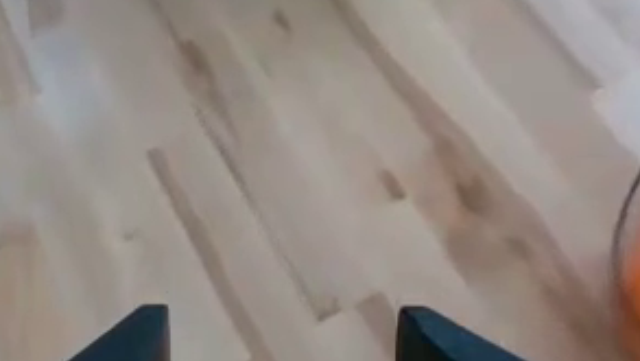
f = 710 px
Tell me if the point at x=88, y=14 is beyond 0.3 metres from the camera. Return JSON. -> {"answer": true}
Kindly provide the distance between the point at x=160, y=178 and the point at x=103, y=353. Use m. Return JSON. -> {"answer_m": 0.383}
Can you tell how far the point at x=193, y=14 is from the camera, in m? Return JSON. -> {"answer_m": 0.510}
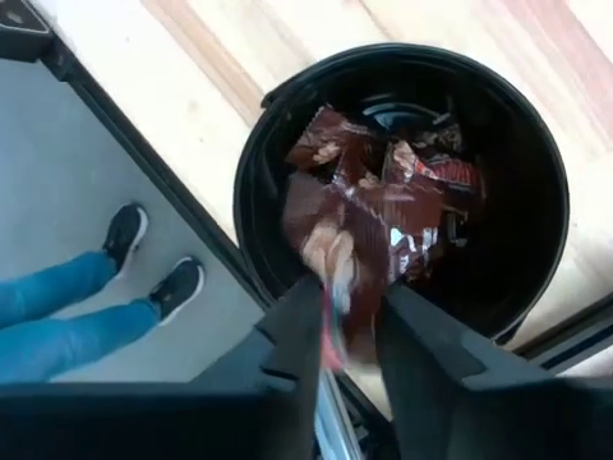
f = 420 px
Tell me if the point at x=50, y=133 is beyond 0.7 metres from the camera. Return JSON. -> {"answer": true}
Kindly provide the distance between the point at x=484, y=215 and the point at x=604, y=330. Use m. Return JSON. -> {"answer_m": 0.116}
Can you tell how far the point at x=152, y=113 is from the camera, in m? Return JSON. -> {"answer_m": 0.322}
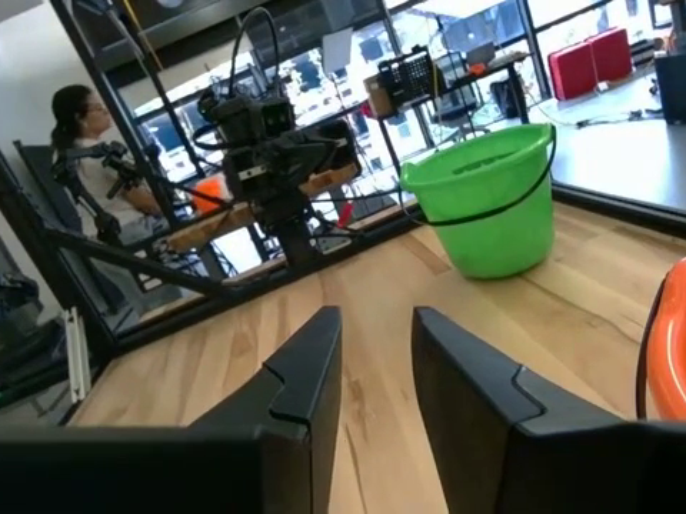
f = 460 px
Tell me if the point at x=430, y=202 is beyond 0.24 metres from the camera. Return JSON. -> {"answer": true}
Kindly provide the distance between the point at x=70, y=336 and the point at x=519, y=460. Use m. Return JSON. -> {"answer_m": 0.796}
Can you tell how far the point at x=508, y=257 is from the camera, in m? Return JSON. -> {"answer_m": 0.489}
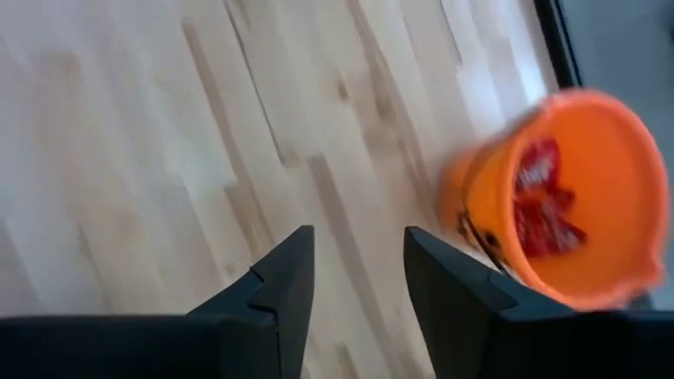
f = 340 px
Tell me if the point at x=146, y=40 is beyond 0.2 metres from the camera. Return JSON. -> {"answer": true}
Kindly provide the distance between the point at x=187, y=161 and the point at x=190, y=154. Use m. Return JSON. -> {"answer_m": 0.007}
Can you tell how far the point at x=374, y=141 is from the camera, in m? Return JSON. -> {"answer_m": 0.355}
